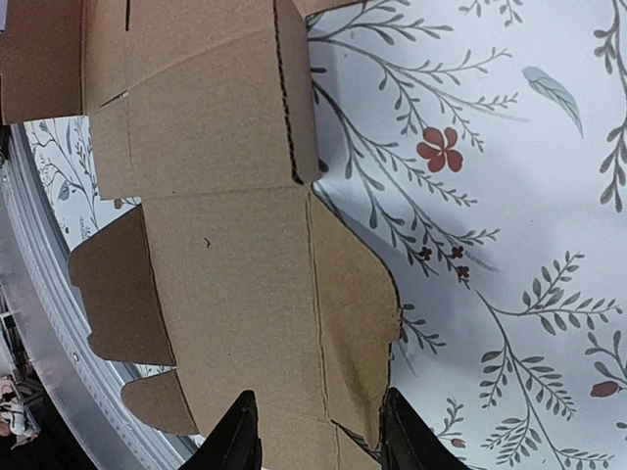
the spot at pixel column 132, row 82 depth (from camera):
14.3 cm
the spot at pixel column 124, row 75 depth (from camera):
14.5 cm
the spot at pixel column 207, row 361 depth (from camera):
16.0 cm
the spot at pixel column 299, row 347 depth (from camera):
12.9 cm
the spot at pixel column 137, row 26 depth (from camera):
13.3 cm
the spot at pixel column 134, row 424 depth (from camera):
25.1 cm
